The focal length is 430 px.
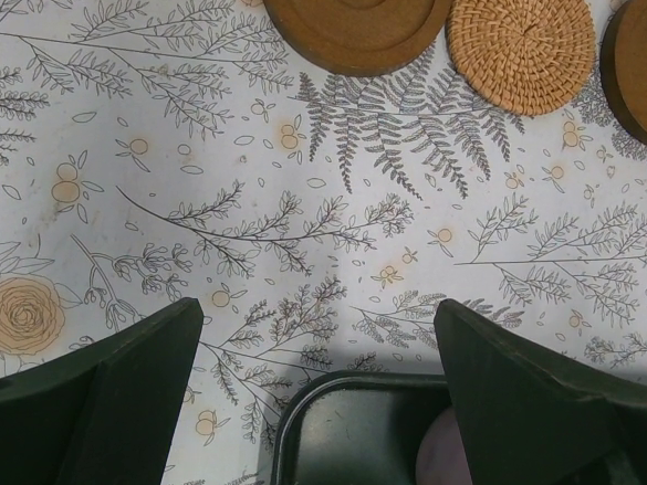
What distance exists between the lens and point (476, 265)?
259 millimetres

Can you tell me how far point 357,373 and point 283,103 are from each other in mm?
151

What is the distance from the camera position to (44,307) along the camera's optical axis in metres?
0.21

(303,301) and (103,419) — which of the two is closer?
(103,419)

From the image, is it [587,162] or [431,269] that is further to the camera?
[587,162]

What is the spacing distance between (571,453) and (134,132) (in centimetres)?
22.6

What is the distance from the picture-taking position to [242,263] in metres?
0.23

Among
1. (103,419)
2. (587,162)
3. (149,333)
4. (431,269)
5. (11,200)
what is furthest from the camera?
(587,162)

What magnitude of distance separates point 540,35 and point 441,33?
63mm

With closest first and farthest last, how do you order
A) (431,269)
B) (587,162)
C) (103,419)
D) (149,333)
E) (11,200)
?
(103,419)
(149,333)
(11,200)
(431,269)
(587,162)

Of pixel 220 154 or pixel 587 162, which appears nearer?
pixel 220 154

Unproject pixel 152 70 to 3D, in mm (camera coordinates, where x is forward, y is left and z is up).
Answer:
(224, 89, 89)

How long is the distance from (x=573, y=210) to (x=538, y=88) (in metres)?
0.08

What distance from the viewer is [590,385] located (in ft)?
0.24

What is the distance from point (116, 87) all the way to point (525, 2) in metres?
0.24

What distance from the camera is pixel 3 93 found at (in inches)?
8.29

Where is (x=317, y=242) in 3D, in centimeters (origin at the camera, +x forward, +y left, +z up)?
(24.1, 0.3, 0.0)

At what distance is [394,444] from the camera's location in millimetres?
245

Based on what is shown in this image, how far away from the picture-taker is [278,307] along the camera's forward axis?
236 millimetres

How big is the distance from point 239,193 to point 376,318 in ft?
0.34

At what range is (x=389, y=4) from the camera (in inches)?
9.50

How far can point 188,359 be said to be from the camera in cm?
13.8

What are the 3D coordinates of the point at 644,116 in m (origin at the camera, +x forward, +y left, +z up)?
(0.273, -0.206, 0.081)
